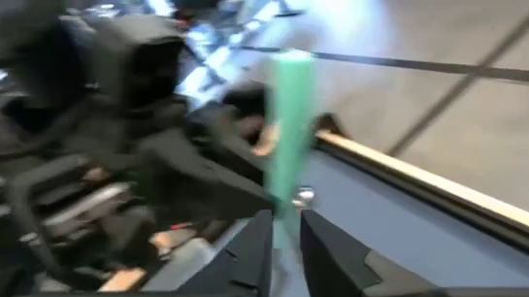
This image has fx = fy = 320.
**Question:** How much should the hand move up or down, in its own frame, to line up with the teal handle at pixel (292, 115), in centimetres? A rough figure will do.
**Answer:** up: 3

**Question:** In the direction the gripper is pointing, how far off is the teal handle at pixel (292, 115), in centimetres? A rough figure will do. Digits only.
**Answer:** 3

